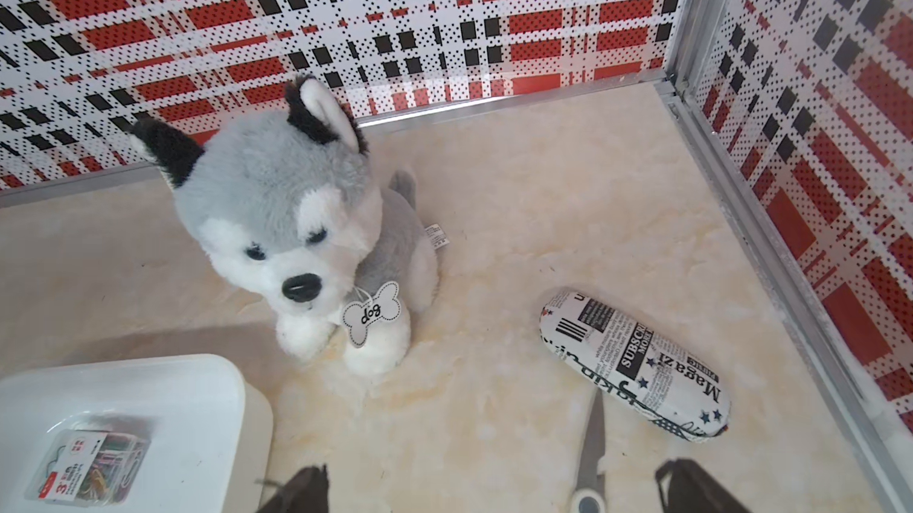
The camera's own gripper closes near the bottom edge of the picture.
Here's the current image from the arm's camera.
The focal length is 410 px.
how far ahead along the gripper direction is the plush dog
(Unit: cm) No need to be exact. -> 15 cm
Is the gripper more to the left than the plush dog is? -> no
